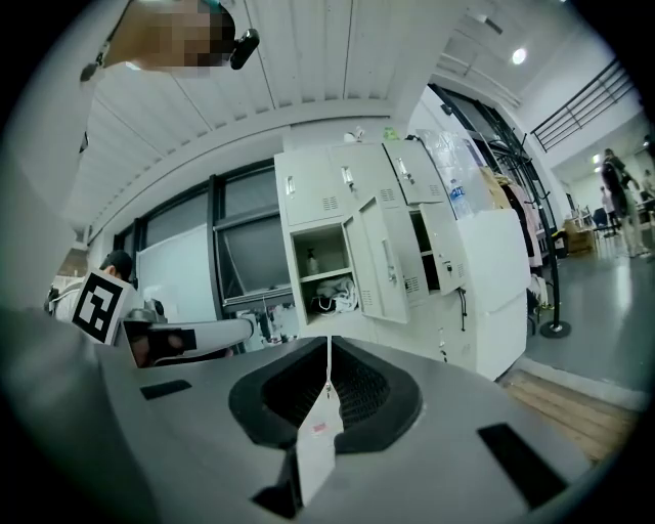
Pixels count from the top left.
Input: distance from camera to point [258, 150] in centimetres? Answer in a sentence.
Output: The depth of point [258, 150] is 137 cm.
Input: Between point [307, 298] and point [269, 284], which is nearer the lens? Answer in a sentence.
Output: Looking at point [269, 284] and point [307, 298], what sits nearer the lens is point [307, 298].
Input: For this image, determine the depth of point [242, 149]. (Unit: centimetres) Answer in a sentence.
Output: Along the camera's viewing axis, point [242, 149] is 129 cm out.
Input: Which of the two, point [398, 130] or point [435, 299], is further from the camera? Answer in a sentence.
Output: As for point [398, 130] and point [435, 299], the farther away is point [398, 130].
